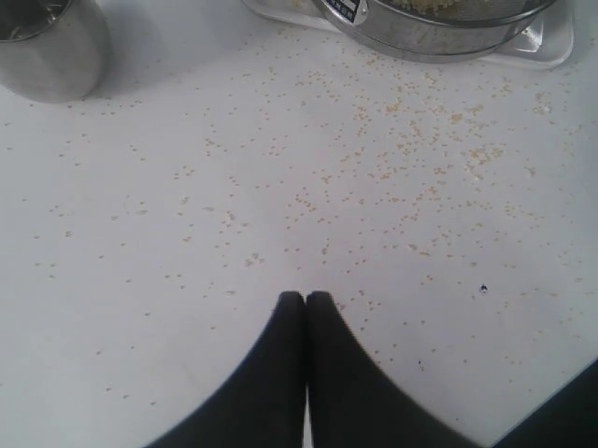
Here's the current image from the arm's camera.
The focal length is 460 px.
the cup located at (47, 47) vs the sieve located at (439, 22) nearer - the cup
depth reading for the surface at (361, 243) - 29.9cm
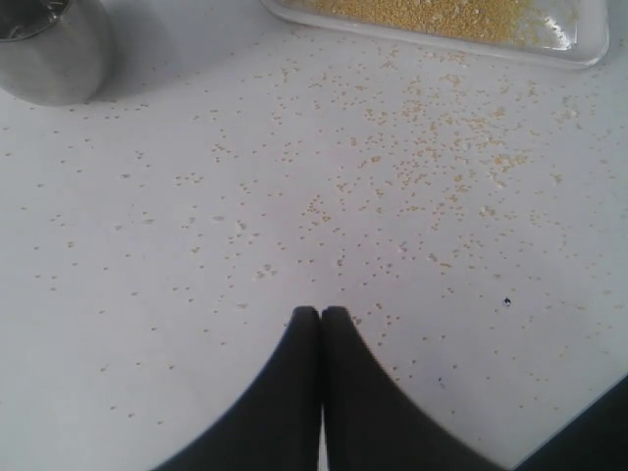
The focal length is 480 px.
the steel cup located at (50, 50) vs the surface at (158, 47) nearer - the steel cup located at (50, 50)
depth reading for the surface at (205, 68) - 32.2cm
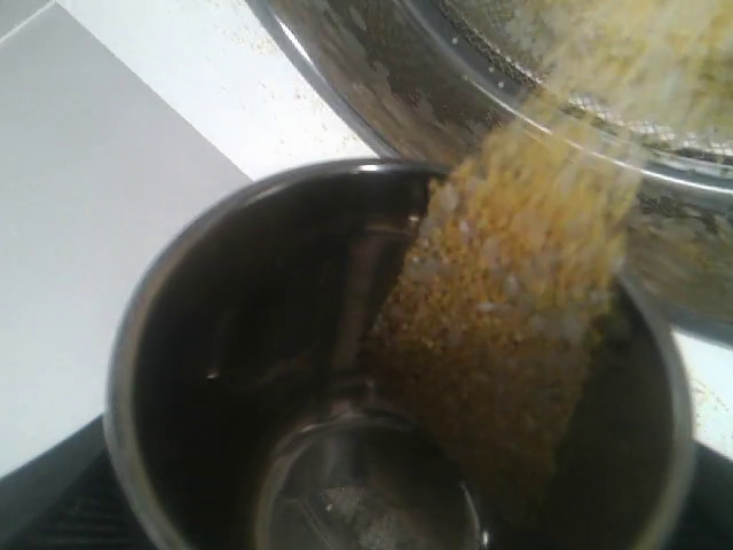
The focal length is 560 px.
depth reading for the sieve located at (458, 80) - 17.7cm
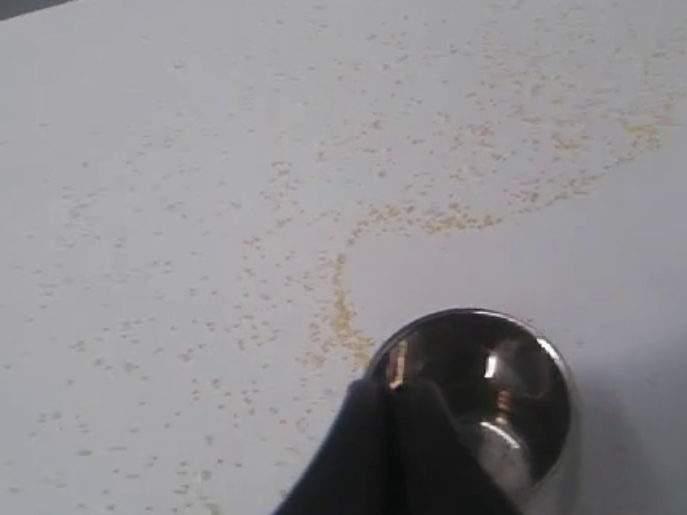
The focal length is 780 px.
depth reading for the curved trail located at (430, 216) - 37.7cm
